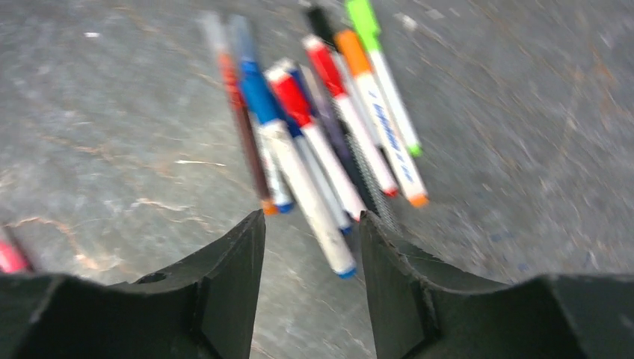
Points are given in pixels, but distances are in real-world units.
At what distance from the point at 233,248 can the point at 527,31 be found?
233 mm

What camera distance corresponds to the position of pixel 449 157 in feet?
0.72

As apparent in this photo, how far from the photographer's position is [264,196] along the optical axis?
8.66 inches

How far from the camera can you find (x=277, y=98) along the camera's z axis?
20.5 centimetres

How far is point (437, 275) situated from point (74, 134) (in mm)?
263

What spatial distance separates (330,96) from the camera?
0.22m

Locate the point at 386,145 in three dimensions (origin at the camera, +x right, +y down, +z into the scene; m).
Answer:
(0.046, -0.023, 0.210)

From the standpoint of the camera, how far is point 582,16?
20.9cm

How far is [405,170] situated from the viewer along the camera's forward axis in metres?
0.21

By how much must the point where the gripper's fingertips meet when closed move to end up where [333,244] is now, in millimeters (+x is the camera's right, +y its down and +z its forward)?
(13, 25, 64)

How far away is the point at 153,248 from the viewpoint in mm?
233

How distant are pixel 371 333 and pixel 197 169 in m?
0.17

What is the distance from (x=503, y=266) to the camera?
0.22 meters

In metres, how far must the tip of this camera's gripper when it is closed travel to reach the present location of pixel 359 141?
0.08

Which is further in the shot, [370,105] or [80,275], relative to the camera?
[80,275]

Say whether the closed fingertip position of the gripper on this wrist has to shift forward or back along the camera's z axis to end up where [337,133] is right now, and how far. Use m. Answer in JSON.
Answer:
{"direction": "forward", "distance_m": 0.067}

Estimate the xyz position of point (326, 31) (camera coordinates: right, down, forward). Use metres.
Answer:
(0.007, -0.097, 0.209)

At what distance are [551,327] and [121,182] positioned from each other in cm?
25.8

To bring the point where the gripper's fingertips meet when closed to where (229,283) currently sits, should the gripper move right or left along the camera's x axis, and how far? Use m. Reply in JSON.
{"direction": "left", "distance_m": 0.022}

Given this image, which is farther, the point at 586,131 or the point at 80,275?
the point at 80,275

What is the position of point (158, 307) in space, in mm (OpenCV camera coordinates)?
(-24, 19, 49)

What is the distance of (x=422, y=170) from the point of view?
0.722 feet

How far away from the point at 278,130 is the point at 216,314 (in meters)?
0.14

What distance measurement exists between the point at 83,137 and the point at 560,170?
33.4 centimetres
